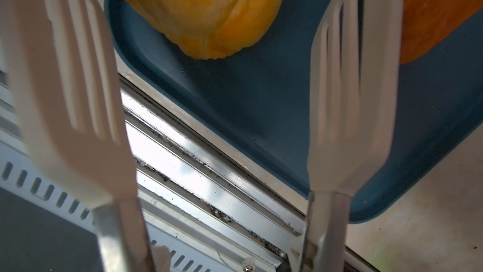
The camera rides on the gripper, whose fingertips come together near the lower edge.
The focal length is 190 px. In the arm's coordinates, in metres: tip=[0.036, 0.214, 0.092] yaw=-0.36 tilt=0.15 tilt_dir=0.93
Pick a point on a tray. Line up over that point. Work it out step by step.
Tray: at (244, 93)
Spot straight below the gripper: (228, 181)
Error right in the picture ≈ 0.013 m
Error up in the picture ≈ 0.072 m
Picture right, in the arm's axes = (cos(yaw), sin(yaw)) = (cos(-0.36), sin(-0.36)) = (0.936, -0.352)
Picture up, in the arm's axes = (-sin(yaw), cos(yaw)) = (0.352, 0.936)
Move = error right × picture right + error up × picture up = 0.013 × (0.936, -0.352) + 0.072 × (0.352, 0.936) = (0.038, 0.063) m
Goal = tip + move = (0.036, 0.214) + (0.038, 0.063) = (0.074, 0.277) m
Distance to move = √(0.038² + 0.063²) = 0.074 m
Lined up before moving (within 0.02 m)? 0.074 ≥ 0.02, so no
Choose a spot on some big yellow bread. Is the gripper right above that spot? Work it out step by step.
Big yellow bread: at (214, 21)
Spot straight below the gripper: (228, 181)
Error right in the picture ≈ -0.007 m
Error up in the picture ≈ 0.104 m
Picture right, in the arm's axes = (cos(yaw), sin(yaw)) = (cos(-0.36), sin(-0.36)) = (0.936, -0.352)
Picture up, in the arm's axes = (-sin(yaw), cos(yaw)) = (0.352, 0.936)
Move = error right × picture right + error up × picture up = -0.007 × (0.936, -0.352) + 0.104 × (0.352, 0.936) = (0.030, 0.100) m
Goal = tip + move = (0.036, 0.214) + (0.030, 0.100) = (0.066, 0.314) m
Distance to move = √(0.030² + 0.100²) = 0.104 m
Lined up (within 0.02 m)? 0.104 ≥ 0.02, so no
